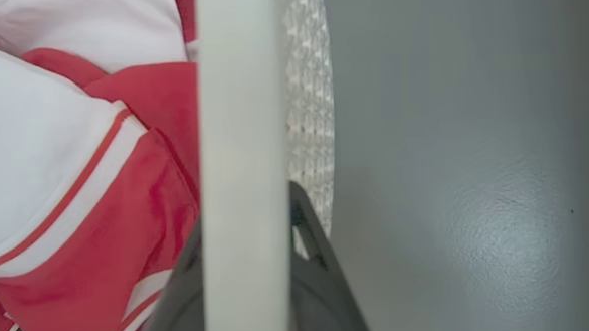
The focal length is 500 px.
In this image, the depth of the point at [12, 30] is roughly 18.3 centimetres.
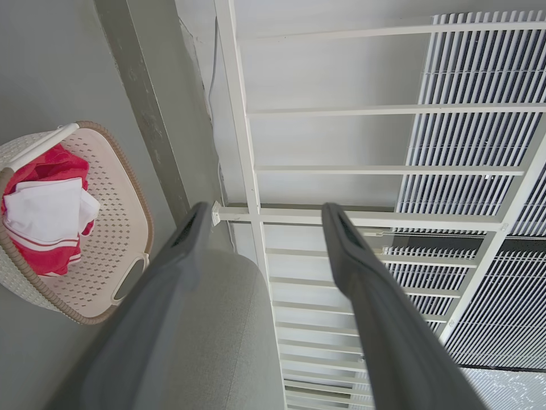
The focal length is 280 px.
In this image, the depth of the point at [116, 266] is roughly 50.4 centimetres.
